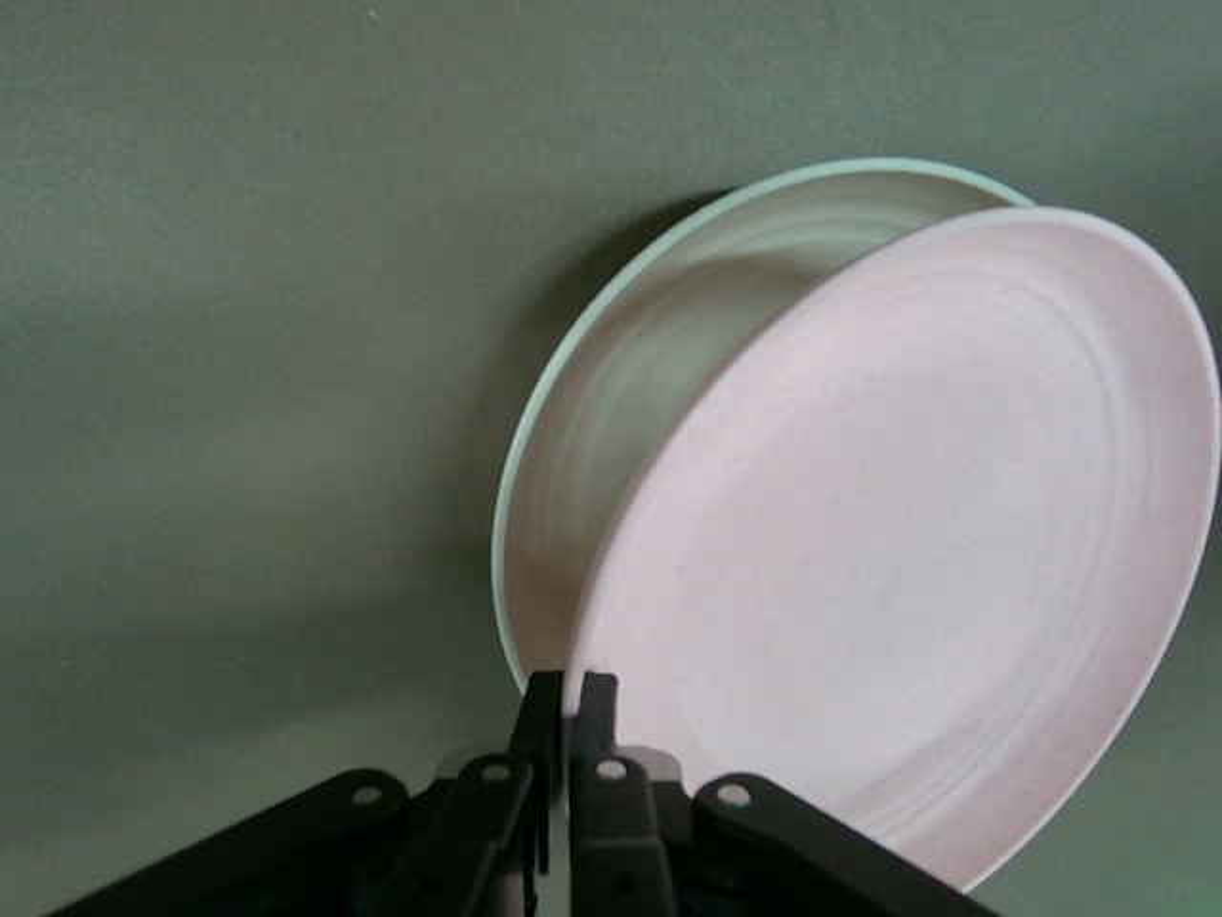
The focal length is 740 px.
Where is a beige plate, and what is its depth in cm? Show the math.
Pixel: (611, 440)
Edges: (491, 568), (906, 159)
Span in pixels = sqrt((906 - 491)^2 + (568 - 159)^2) = 583 px
Real span ≈ 14.9 cm
Distance from the camera = focal length * real span / span in pixels = 740 * 14.9 / 583 = 18.9 cm
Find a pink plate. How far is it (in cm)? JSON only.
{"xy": [917, 554], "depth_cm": 18.7}
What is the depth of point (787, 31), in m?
0.182
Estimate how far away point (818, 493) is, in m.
0.170
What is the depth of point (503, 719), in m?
0.221
